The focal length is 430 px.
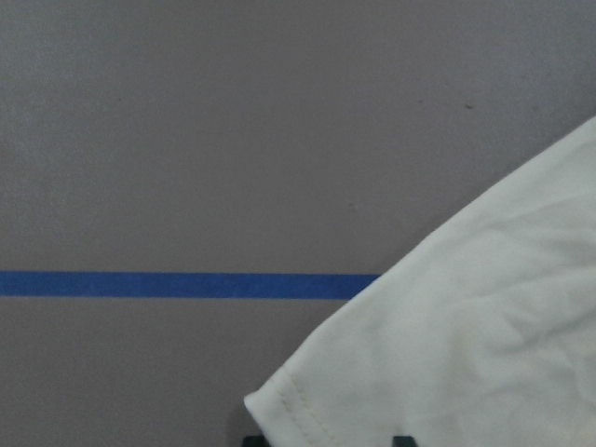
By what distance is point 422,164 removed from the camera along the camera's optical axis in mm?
182

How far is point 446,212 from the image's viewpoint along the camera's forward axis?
0.176 metres

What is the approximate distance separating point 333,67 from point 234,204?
0.256 feet

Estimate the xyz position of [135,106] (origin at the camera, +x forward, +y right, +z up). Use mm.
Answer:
(190, -72, 53)

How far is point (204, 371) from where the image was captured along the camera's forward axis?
160 millimetres

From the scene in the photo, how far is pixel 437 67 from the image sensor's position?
195 millimetres

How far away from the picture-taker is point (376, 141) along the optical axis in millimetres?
185

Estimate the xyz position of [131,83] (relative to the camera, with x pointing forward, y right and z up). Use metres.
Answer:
(0.194, -0.075, 0.064)

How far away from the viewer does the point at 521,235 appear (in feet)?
0.556

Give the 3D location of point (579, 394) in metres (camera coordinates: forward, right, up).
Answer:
(0.152, 0.099, -0.060)

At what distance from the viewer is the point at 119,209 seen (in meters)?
0.177

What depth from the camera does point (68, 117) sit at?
18.9cm

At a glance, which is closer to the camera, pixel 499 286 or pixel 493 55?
pixel 499 286

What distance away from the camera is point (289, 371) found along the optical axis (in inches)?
6.12

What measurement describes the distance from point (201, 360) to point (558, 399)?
0.128 m

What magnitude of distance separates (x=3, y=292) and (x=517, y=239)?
20.1cm

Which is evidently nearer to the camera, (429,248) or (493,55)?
(429,248)

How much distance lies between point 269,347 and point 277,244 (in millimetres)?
40

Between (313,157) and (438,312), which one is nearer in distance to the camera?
(438,312)

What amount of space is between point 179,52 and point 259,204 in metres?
0.083

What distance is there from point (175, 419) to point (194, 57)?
15.3 cm
